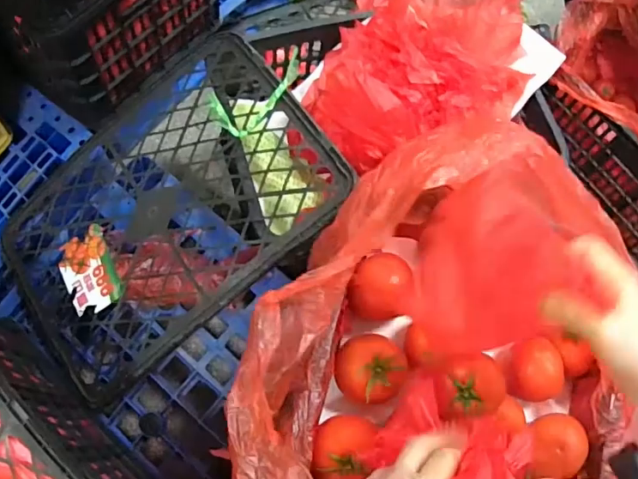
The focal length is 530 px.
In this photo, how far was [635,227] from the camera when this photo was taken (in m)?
0.922

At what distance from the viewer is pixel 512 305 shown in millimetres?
382

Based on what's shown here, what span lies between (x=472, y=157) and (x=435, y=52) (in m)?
0.465

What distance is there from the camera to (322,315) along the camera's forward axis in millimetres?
446

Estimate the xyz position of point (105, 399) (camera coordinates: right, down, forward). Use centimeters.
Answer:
(-31.3, 21.7, 69.0)

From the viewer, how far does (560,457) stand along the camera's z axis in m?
0.457

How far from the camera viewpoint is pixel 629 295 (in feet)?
1.081

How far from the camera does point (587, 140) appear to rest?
907mm

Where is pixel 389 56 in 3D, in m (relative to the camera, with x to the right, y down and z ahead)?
(0.103, -0.287, 0.779)

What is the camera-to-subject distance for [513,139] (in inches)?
15.79

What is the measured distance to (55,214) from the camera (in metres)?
0.752

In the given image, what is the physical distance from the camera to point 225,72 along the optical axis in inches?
28.39

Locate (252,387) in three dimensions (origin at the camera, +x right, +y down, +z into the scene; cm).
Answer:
(-5.4, 11.7, 41.0)
